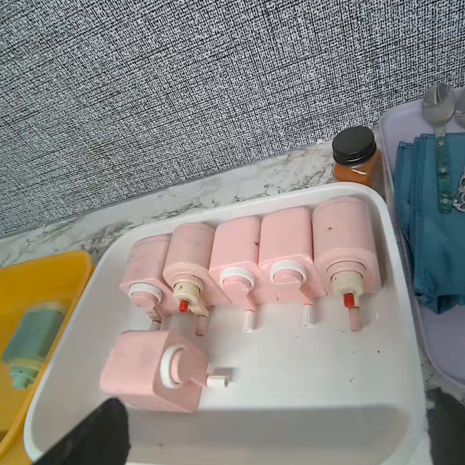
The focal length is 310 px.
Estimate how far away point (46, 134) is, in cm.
58.8
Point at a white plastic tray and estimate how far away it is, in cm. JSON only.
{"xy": [316, 414], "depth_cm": 27.7}
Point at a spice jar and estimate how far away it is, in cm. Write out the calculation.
Pixel: (357, 154)
Endpoints: (333, 157), (381, 157)
Apparent size = 381 − 333 = 48 px
Real size ≈ 5.0 cm
Distance = focal length × real size / apparent size = 310 × 5.0 / 48 = 32.3 cm
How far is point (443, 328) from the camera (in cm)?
28.2
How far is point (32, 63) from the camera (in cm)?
49.7
